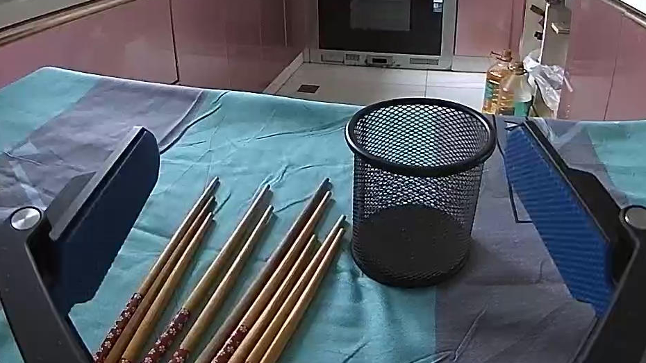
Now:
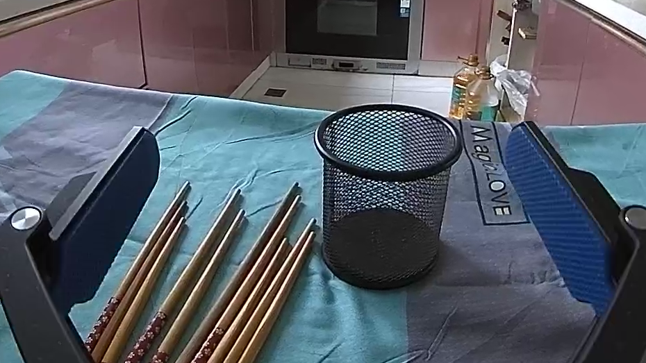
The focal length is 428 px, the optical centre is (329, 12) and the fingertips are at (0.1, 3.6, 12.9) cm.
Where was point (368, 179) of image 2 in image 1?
[399, 174]
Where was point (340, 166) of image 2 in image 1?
[370, 161]
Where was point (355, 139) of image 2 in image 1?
[387, 133]
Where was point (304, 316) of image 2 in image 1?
[330, 314]
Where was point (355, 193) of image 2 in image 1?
[386, 189]
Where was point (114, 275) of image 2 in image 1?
[136, 272]
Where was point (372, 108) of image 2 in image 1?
[404, 102]
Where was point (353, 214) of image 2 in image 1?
[384, 211]
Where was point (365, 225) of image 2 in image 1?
[394, 221]
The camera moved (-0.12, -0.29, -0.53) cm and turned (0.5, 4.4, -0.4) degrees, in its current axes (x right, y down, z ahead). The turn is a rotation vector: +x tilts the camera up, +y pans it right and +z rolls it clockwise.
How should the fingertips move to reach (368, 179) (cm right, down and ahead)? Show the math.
In image 1: (399, 174)
Lens distortion: small
Corrected for the turn = (399, 174) rotated by (-0.5, -4.4, 0.4) degrees = (365, 177)
Disparity in x = 365 - 368 = -3 px, too small to triangulate
Depth ~ 21.0 cm
Right of the camera ~ 2.0 cm
Down from the camera ~ 8.7 cm
Offset = (right, down, depth) - fingertips = (2.0, 8.7, 21.0) - (0.1, 3.6, 12.9) = (1.9, 5.1, 8.1) cm
Between the fingers? no
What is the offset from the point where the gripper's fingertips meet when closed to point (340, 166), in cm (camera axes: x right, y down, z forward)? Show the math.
In image 1: (370, 161)
Lens distortion: small
Corrected for the turn = (370, 161) rotated by (-0.5, -4.4, 0.4) degrees = (336, 165)
Disparity in x = 336 - 340 = -4 px, too small to triangulate
Depth ~ 21.7 cm
Right of the camera ~ 0.5 cm
Down from the camera ~ 8.2 cm
Offset = (right, down, depth) - fingertips = (0.5, 8.2, 21.7) - (0.1, 3.6, 12.9) = (0.4, 4.6, 8.8) cm
Between the fingers? no
